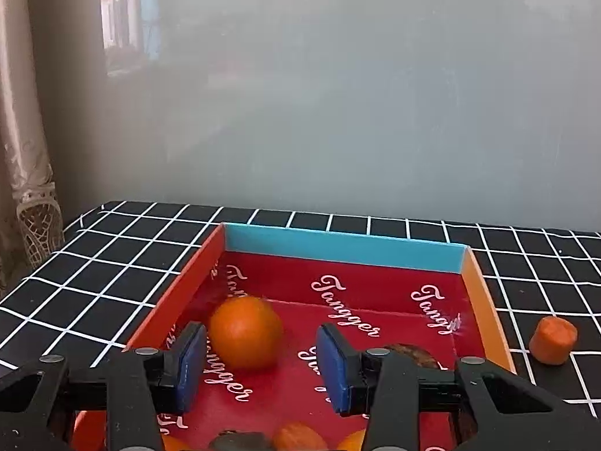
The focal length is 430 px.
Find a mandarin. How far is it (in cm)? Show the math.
Position in the image: (246, 329)
Edges: (245, 296), (245, 369)
Apparent size = 369 − 296 = 73 px
Actual size ≈ 4.1 cm
Depth = focal length × actual size ÷ apparent size = 430 × 4.1 ÷ 73 = 24.2 cm
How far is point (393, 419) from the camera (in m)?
0.072
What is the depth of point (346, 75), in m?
0.420
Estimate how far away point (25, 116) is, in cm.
44.0
